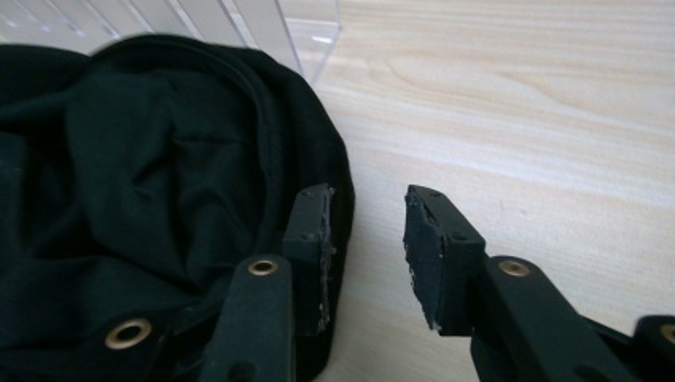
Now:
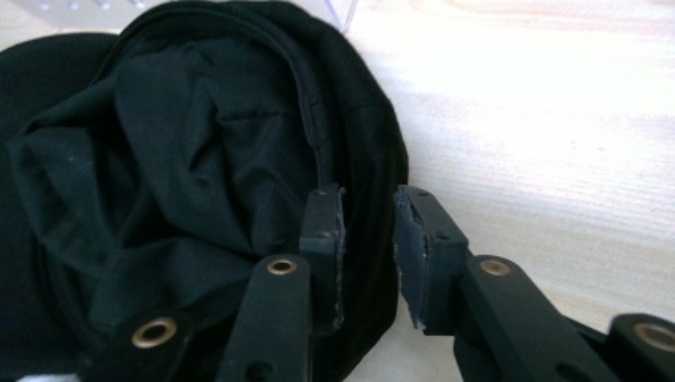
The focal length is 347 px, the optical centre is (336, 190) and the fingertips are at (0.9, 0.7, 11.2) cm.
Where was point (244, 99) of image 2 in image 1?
[204, 123]
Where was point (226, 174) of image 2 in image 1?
[172, 193]
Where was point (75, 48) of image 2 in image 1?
[36, 59]
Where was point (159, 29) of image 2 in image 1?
[131, 57]
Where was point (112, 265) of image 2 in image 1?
[12, 276]
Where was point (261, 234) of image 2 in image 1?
[198, 258]
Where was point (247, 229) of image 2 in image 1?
[183, 253]
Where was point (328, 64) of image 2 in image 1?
[290, 104]
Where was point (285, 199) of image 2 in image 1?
[229, 224]
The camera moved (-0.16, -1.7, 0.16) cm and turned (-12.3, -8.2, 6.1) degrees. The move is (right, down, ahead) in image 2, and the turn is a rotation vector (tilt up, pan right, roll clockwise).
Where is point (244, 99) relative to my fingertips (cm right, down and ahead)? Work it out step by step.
In image 1: (204, 123)
Lens distortion: small
Corrected for the turn = (204, 123) rotated by (12.3, 8.2, -6.1) degrees = (242, 59)
Disparity in y = 59 - 99 = -40 px
Pixels from centre = 59 - 190 = -131 px
Depth = (focal length * move down - pixels from centre * move ahead) / disparity = (347 * (-1.7) - (-131) * 0.16) / (-40) = (-589.9 - (-20.96)) / (-40) = -568.94 / (-40) = 14.2 cm
Right of the camera = (x - centre x) * depth / focal length = (244 - 336) * 14.2 / 347 = -3.8 cm
Down from the camera = (y - centre y) * depth / focal length = (99 - 190) * 14.2 / 347 = -3.7 cm
From the fingertips = (right, down, depth) - fingertips = (-3.8, -3.7, 14.2) - (0.9, 0.7, 11.2) = (-4.7, -4.4, 3.0) cm
Between the fingers? no
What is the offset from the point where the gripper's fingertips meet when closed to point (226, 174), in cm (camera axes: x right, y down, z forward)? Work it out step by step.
In image 1: (172, 193)
Lens distortion: small
Corrected for the turn = (172, 193) rotated by (12.3, 8.2, -6.1) degrees = (225, 134)
Disparity in y = 134 - 174 = -40 px
Pixels from centre = 134 - 190 = -56 px
Depth = (focal length * move down - pixels from centre * move ahead) / disparity = (347 * (-1.7) - (-56) * 0.16) / (-40) = (-589.9 - (-8.96)) / (-40) = -580.94 / (-40) = 14.5 cm
Right of the camera = (x - centre x) * depth / focal length = (226 - 336) * 14.5 / 347 = -4.6 cm
Down from the camera = (y - centre y) * depth / focal length = (174 - 190) * 14.5 / 347 = -0.7 cm
From the fingertips = (right, down, depth) - fingertips = (-4.6, -0.7, 14.5) - (0.9, 0.7, 11.2) = (-5.5, -1.4, 3.3) cm
Between the fingers? no
